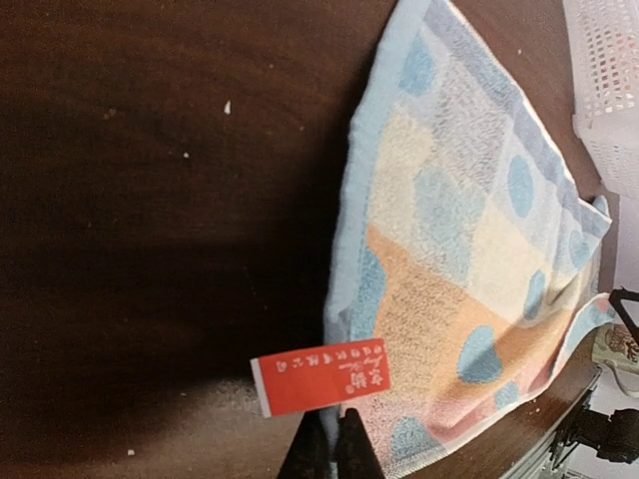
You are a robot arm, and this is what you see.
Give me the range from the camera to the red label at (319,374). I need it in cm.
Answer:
7.9 centimeters
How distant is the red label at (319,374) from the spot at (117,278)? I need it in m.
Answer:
0.067 meters
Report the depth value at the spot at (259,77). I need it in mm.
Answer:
108 millimeters
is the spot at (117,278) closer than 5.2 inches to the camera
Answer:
yes
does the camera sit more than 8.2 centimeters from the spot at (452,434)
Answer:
yes
